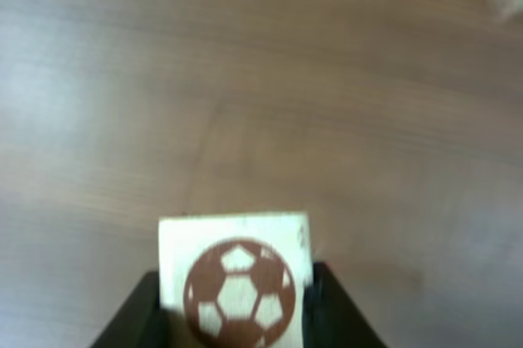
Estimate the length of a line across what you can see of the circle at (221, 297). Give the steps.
Actual size ~ 2.2 cm
Edge pixels: (183, 297), (294, 297)
Size in the image = 294 - 183 = 111 px
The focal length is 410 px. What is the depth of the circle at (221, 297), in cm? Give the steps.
Distance = focal length * actual size / size in the image = 410 * 2.2 / 111 = 8.1 cm
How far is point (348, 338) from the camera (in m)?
0.063
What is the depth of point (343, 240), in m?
0.311
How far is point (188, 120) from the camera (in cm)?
30.6
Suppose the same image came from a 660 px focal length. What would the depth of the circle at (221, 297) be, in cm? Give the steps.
Distance = focal length * actual size / size in the image = 660 * 2.2 / 111 = 13.1 cm
